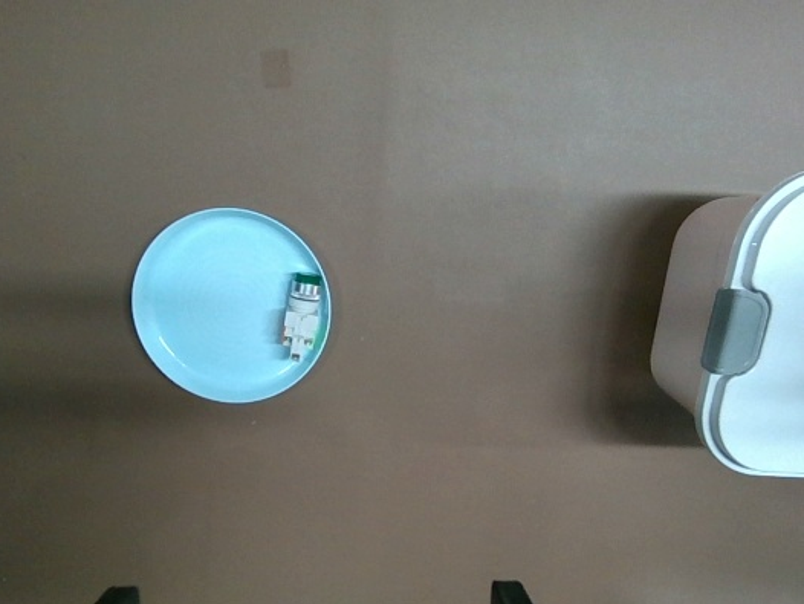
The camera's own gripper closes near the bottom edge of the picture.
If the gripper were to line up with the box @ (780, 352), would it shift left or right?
Right, I think.
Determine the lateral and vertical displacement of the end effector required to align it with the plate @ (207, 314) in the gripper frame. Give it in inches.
You'd move 5.3 in left and 3.3 in up.
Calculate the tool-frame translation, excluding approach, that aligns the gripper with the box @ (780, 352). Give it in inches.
The gripper should go 12.9 in right and 2.1 in up.
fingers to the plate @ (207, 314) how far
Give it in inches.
roughly 17.4 in
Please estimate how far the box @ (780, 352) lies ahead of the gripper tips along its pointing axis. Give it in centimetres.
About 28.4 cm along the axis.
